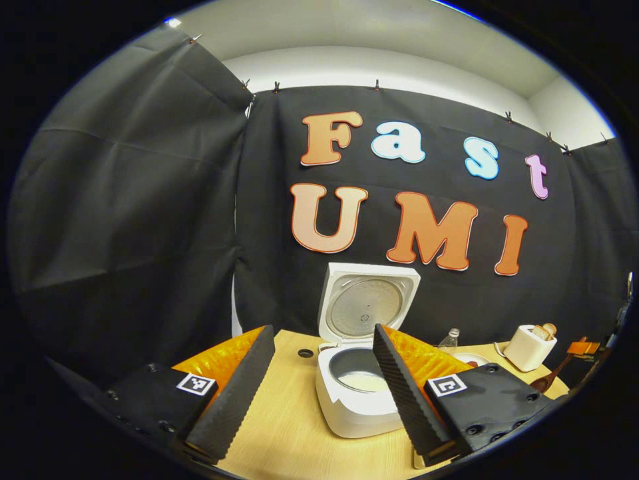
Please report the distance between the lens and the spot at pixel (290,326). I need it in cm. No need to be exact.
100 cm.

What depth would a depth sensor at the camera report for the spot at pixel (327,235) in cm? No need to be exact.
88 cm.

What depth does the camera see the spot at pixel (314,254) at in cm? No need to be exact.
91 cm.

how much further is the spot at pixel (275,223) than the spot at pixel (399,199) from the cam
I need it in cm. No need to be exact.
17 cm.

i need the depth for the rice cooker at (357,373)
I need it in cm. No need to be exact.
51 cm.

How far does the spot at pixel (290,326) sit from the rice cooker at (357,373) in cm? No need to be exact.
56 cm.

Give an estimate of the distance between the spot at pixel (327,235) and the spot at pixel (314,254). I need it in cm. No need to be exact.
11 cm.

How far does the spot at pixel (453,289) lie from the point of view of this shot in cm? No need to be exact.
75 cm.

